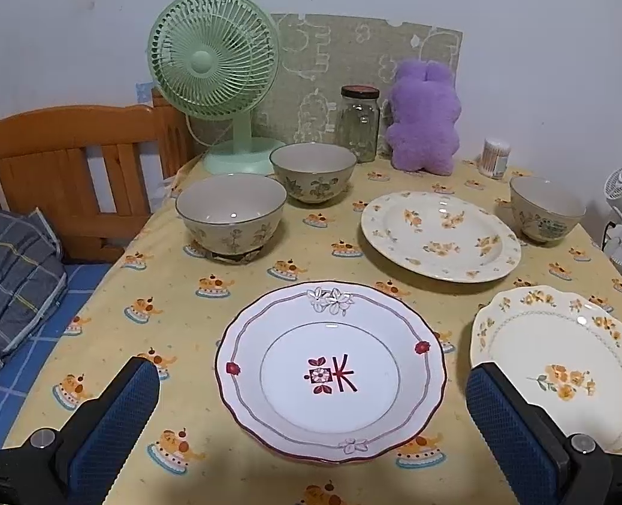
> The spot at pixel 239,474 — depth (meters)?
0.220
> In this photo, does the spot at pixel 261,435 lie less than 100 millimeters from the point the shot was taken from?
no
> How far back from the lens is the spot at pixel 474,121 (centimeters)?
70.0
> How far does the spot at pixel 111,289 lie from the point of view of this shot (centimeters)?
36.9
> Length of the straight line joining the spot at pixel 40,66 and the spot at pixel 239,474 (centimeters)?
97.8
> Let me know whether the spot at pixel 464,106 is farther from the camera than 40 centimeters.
yes
